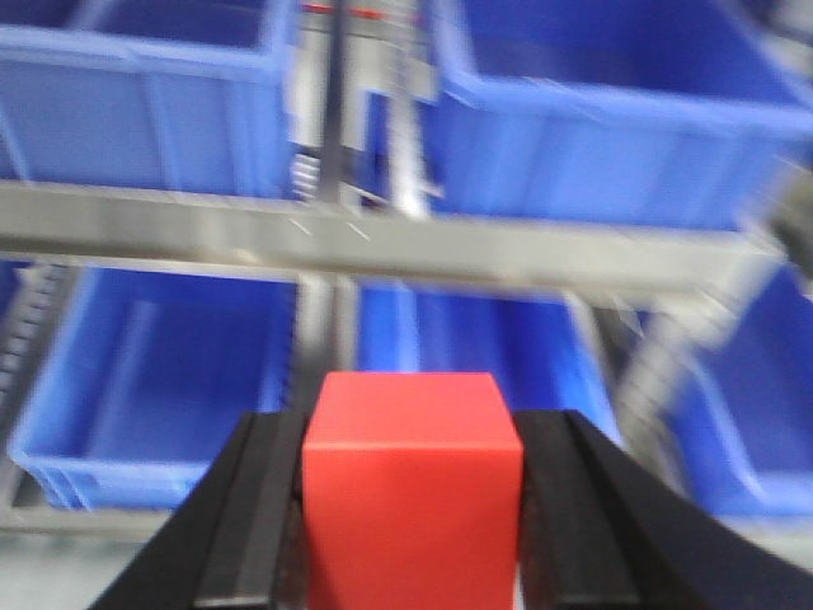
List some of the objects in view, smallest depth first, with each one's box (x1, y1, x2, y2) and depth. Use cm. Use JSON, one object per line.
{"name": "blue plastic bin", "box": [0, 0, 299, 197], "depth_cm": 55.5}
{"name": "blue plastic bin", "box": [424, 0, 813, 230], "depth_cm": 55.9}
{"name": "metal shelf rack", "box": [0, 0, 784, 539], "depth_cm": 73.3}
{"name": "blue plastic bin", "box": [9, 269, 296, 508], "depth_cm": 108.2}
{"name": "blue plastic bin", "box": [357, 286, 619, 442], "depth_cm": 109.4}

